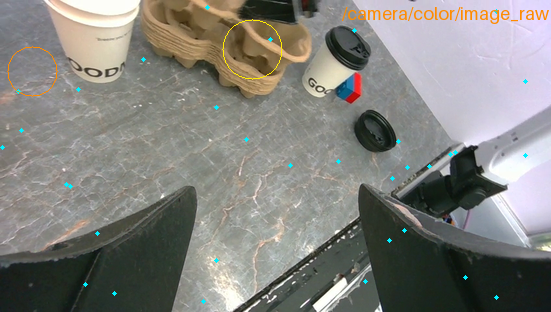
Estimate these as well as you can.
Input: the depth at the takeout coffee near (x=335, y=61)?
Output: Its depth is about 47.6 centimeters.
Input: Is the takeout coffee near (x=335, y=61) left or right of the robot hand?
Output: Should be right.
